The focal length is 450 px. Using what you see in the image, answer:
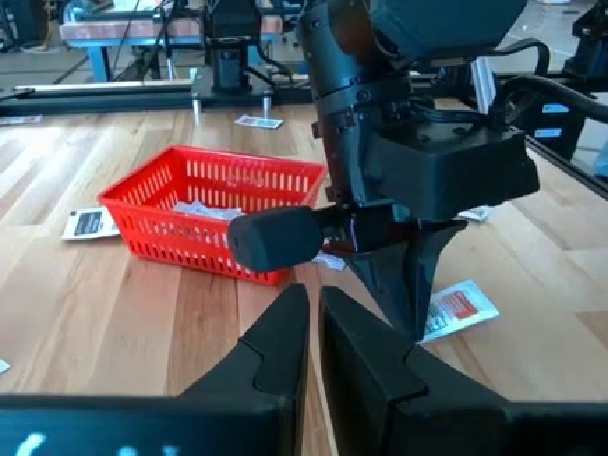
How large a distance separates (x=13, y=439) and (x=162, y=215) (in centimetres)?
30.2

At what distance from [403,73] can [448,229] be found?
97 mm

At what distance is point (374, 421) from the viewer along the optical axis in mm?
68

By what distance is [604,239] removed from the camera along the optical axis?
0.400 m

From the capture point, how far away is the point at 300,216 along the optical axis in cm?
24.3

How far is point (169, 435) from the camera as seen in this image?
0.034 meters

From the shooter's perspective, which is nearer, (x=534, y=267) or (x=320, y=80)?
(x=320, y=80)

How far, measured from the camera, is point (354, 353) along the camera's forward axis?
2.95 inches

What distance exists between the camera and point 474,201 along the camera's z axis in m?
0.196

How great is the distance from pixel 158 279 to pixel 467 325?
0.741 feet

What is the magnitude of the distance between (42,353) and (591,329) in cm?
35.5

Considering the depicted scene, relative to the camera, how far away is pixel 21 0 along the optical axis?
11.343 feet

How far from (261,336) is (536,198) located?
0.461 m

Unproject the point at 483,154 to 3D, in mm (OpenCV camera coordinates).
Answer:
(75, -31, 194)

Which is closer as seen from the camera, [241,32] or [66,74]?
[241,32]

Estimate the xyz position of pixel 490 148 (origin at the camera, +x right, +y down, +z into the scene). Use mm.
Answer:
(78, -34, 195)

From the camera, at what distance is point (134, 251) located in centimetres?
36.0

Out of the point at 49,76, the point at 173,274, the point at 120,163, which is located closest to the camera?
the point at 173,274

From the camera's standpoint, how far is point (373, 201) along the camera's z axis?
25.1cm

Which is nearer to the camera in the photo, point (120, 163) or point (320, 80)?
point (320, 80)

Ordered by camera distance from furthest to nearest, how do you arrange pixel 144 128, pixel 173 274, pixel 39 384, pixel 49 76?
pixel 49 76 → pixel 144 128 → pixel 173 274 → pixel 39 384

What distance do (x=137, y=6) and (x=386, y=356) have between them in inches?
78.47

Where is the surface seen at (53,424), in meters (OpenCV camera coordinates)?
(-0.019, 0.015, 0.032)
